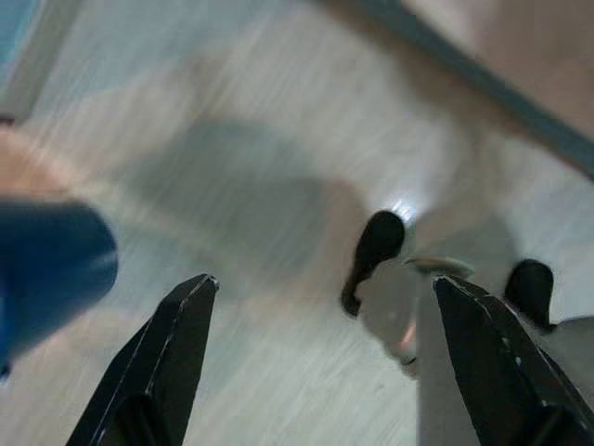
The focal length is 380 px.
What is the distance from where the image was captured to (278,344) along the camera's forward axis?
24.40 inches

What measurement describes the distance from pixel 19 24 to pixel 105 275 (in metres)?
0.383

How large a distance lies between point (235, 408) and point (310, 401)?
5.05 inches

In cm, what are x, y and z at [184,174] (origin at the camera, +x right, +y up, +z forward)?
(-18.3, 7.4, 59.5)

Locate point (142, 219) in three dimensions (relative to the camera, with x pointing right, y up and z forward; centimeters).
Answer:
(-25.2, 0.2, 60.3)

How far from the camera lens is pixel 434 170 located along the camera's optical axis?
586 millimetres

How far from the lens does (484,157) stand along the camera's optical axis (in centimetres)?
58.3

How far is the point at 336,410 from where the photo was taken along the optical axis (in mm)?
643

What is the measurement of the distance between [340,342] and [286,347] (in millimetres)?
89

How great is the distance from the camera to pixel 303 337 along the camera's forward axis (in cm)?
61.8

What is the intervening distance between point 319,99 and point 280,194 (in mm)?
158

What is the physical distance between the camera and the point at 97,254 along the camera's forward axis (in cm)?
56.3

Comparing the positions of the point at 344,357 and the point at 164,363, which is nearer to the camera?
the point at 164,363

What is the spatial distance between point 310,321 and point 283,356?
0.075 m

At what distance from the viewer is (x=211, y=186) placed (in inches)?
23.47

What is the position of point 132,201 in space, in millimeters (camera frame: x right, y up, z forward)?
(-267, 32, 600)

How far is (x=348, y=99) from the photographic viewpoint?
579 millimetres

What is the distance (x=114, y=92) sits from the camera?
1.903 feet

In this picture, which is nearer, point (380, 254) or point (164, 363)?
point (164, 363)

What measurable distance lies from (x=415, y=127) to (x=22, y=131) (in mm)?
607

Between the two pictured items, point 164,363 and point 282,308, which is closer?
point 164,363
